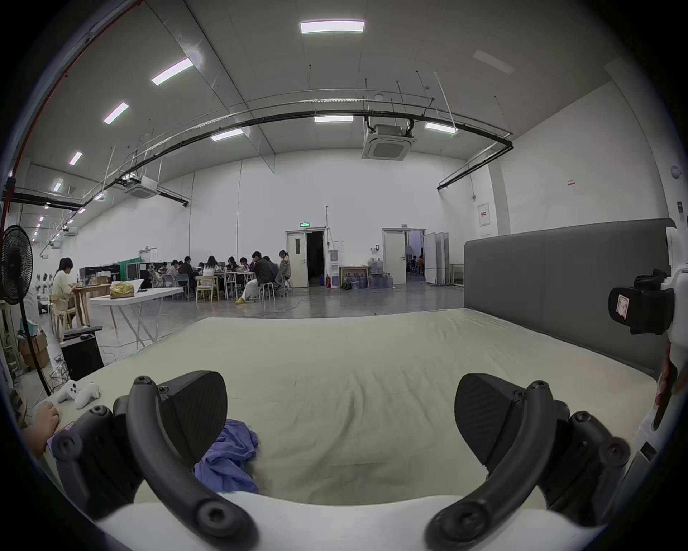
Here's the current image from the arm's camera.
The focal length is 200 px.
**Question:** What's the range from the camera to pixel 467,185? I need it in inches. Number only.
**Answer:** 289.2

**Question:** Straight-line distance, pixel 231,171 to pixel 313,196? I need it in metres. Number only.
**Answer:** 3.735

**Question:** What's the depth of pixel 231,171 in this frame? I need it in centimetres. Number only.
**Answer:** 679.0

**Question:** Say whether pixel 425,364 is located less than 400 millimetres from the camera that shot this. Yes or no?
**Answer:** no

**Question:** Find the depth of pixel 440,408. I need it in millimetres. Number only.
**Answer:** 398

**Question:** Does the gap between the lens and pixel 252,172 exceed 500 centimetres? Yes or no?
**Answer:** yes

